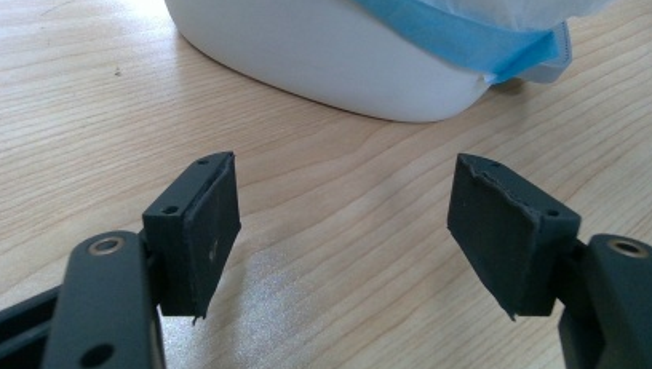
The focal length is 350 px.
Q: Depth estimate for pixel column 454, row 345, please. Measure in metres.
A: 0.116 m
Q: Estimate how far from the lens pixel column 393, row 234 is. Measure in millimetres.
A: 136 mm
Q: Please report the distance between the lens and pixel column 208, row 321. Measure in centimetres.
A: 10.8 cm
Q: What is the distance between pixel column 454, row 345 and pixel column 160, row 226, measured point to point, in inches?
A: 4.0 in
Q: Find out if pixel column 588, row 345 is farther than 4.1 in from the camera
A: no
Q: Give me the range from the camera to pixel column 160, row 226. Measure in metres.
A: 0.069 m
